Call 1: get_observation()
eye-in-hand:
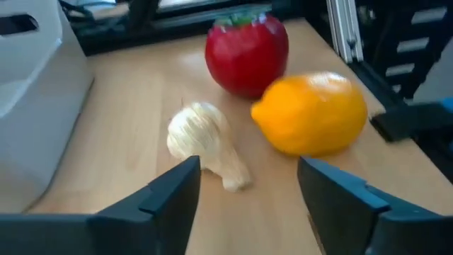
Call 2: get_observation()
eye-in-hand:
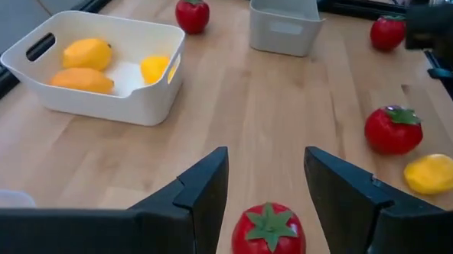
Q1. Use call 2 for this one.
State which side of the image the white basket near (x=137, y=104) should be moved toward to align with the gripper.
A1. Right.

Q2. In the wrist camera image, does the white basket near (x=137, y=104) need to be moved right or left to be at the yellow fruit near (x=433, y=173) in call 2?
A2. Right.

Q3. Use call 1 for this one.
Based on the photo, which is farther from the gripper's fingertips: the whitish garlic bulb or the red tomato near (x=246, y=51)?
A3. The red tomato.

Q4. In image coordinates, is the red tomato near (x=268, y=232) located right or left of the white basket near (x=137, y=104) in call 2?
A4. Right.

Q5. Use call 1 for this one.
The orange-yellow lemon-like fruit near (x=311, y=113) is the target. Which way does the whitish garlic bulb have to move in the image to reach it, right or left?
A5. Right.

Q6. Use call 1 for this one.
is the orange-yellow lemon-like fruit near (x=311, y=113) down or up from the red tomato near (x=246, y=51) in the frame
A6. Down.

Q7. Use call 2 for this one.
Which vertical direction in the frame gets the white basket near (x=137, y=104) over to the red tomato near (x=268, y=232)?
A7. Down.

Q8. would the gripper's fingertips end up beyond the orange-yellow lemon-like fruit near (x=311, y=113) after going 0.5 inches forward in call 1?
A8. No.

